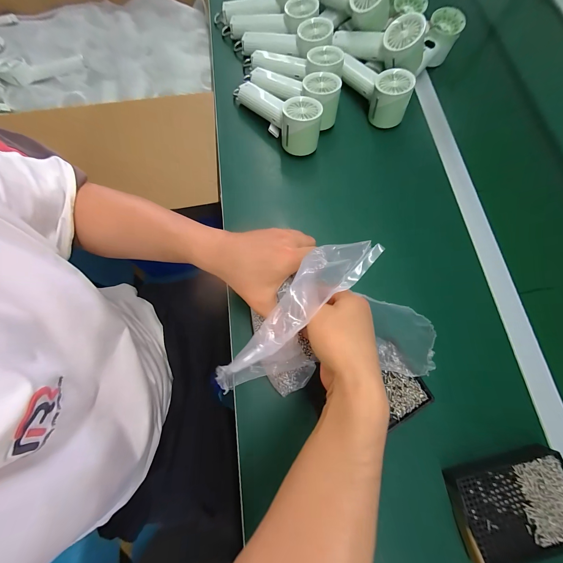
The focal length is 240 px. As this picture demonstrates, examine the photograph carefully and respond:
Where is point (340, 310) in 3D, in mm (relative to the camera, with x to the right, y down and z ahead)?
(56, 28, 229)

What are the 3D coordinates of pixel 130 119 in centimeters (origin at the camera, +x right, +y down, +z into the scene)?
(-30.6, -32.8, 49.2)

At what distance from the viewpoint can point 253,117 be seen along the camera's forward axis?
1.475 feet

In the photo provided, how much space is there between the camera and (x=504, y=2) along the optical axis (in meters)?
0.73

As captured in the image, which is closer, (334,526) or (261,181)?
(334,526)

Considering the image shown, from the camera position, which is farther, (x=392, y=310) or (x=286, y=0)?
(x=286, y=0)

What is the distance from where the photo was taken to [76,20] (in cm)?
62.5

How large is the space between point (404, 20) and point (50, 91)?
0.74m

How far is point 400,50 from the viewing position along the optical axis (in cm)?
40.5

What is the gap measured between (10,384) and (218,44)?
698 mm

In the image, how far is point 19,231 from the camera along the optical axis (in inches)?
8.83

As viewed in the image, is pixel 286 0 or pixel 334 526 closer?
pixel 334 526

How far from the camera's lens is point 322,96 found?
0.39 m

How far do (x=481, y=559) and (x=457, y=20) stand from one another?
2.698ft

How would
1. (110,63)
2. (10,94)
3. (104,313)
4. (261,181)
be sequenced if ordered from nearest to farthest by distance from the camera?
1. (104,313)
2. (261,181)
3. (10,94)
4. (110,63)

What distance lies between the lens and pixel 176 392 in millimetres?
449

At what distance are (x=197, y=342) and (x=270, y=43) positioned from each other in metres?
0.60

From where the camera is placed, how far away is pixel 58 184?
293mm

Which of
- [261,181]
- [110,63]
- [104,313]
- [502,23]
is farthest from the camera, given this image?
[502,23]

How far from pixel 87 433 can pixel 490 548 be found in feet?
1.47

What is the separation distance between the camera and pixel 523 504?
0.28 metres

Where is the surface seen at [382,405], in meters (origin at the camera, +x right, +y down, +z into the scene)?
(0.076, 0.093, 0.183)

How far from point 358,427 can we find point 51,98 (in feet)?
2.81
